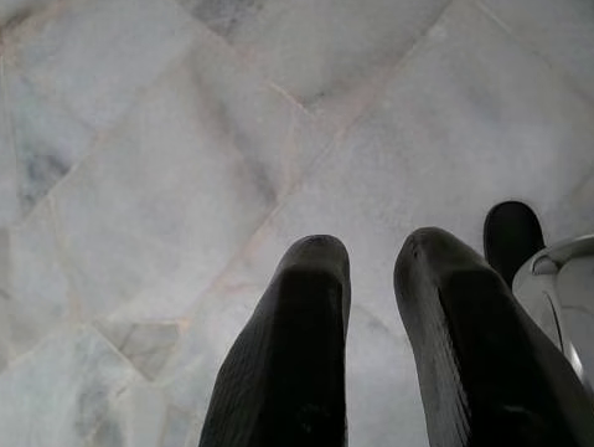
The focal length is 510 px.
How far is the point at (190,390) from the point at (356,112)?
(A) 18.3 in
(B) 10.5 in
(A) 18.3 in
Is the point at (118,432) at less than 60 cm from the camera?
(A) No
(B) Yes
(A) No
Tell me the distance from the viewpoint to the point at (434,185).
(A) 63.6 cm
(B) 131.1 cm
(A) 63.6 cm
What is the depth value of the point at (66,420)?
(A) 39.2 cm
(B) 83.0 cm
(B) 83.0 cm
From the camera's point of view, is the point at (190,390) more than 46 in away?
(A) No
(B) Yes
(A) No
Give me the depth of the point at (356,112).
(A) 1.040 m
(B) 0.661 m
(B) 0.661 m
